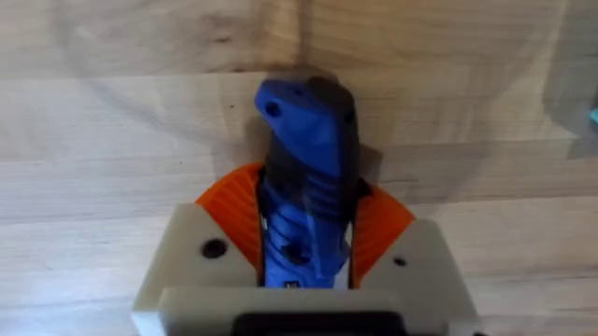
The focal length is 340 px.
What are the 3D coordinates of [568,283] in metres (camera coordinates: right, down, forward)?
(0.221, 0.101, 0.284)

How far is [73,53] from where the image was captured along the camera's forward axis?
154 mm

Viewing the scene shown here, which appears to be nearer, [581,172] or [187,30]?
[187,30]

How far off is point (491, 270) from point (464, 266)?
0.02 metres

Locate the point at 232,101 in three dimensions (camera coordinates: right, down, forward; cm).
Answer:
(-3.6, -3.1, 17.2)

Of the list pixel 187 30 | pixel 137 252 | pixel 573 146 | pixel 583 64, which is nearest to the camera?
pixel 187 30

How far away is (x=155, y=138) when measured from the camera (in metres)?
0.18

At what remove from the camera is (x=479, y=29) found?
15.9cm

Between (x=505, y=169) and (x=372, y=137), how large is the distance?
9.0cm

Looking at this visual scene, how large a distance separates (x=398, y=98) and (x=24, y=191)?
0.22 meters

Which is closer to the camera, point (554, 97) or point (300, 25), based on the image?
point (300, 25)

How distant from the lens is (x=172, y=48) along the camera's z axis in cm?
15.5

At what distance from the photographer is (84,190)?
19.9 cm

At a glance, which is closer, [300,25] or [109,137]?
[300,25]

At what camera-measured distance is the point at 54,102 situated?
0.17 meters

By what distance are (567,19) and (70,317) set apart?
37.8 cm

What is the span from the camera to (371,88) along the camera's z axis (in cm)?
17.3

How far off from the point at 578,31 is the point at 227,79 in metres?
0.17

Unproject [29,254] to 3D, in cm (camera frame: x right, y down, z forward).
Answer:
(-18.2, 6.1, 22.7)

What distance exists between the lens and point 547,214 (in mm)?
234

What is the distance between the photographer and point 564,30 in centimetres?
16.2

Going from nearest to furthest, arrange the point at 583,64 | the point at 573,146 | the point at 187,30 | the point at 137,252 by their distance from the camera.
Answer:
the point at 187,30
the point at 583,64
the point at 573,146
the point at 137,252
